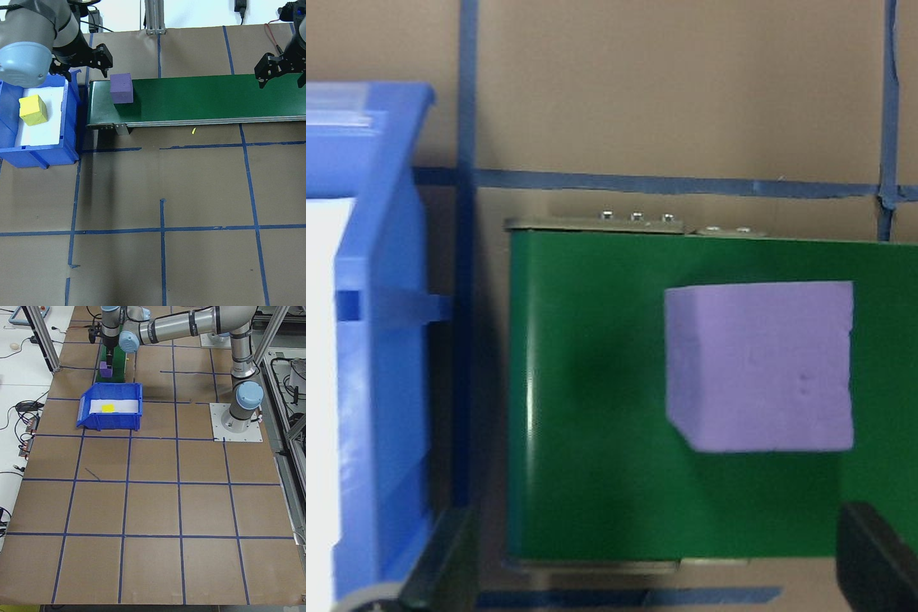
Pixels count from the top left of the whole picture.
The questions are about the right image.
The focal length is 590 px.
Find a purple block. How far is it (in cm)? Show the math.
Location: (760, 366)
Edge pixels: (759, 283), (759, 452)
Size in pixels = 452 - 283 = 169 px
Real size: about 6.5 cm
Distance from the camera = focal length * real size / size in pixels = 590 * 6.5 / 169 = 22.7 cm
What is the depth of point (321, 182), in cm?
28.8
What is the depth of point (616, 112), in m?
0.333
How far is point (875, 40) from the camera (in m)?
0.342
